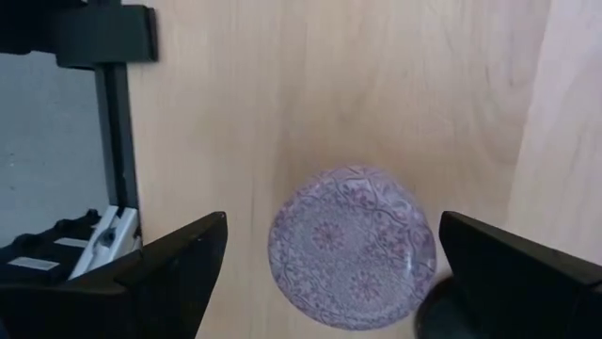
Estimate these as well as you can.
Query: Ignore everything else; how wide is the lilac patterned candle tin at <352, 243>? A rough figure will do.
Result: 6 cm
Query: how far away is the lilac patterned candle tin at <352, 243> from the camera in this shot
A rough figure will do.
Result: 11 cm
